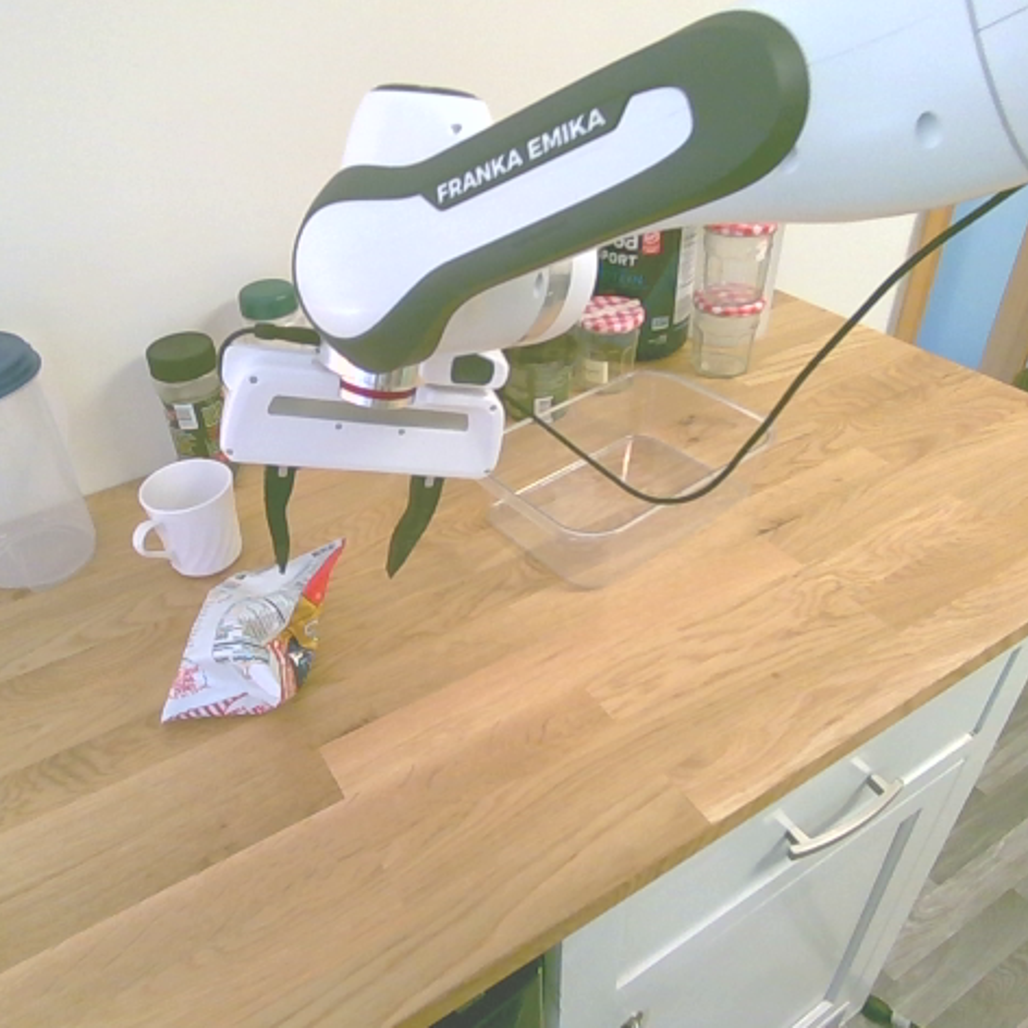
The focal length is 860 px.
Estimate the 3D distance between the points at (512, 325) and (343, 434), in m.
0.182
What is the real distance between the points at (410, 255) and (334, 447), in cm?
23.7
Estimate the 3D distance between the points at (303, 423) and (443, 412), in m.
0.098
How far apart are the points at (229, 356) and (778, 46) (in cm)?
37.9
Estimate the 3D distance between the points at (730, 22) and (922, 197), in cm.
9.8
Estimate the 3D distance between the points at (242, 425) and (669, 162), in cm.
35.2
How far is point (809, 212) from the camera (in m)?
0.336
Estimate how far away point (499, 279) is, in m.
0.378
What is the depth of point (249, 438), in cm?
58.9
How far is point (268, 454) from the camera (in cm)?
59.8
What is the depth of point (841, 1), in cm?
29.5
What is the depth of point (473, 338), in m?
0.449
